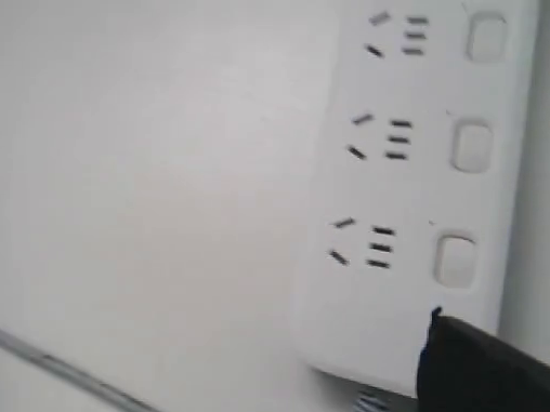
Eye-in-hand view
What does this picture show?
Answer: A slightly blurry close-up shows a white power strip with three visible sets of sockets, each with a button beside it, and a dark object at the lower right edge.
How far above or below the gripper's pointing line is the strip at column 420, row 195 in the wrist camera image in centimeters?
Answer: up: 1.6
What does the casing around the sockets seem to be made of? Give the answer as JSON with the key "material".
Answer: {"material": "plastic"}
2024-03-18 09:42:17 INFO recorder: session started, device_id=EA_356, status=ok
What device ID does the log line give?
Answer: The device ID is EA_356.
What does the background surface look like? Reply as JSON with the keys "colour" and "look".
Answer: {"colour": "white or pale grey", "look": "plain and smooth"}
